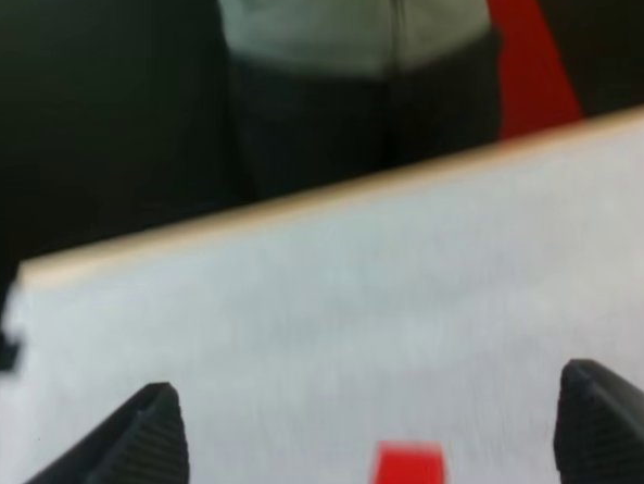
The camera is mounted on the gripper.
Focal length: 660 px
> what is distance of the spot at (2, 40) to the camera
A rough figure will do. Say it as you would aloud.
Ninety-three centimetres.
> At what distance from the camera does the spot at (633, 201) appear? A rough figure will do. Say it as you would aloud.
Forty-nine centimetres.
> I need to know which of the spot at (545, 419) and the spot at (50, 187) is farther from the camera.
The spot at (50, 187).
